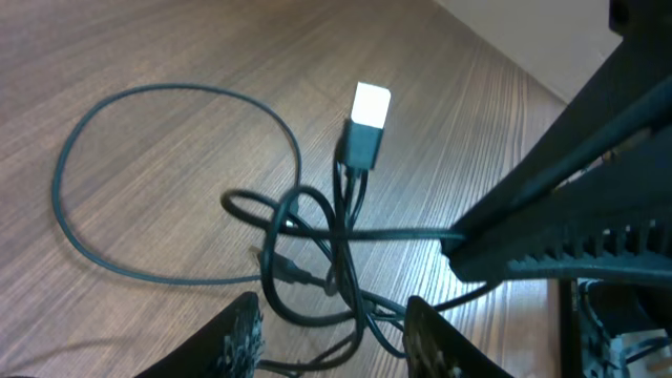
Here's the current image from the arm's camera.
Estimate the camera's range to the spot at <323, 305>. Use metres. 0.312 metres.
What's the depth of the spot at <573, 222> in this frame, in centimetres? 8.4 centimetres.
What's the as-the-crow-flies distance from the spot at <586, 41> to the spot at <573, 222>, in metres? 0.816 metres.
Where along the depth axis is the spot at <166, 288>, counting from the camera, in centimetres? 26.6 centimetres.
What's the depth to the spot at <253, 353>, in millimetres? 88 millimetres.
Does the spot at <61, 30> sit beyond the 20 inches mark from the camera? No.
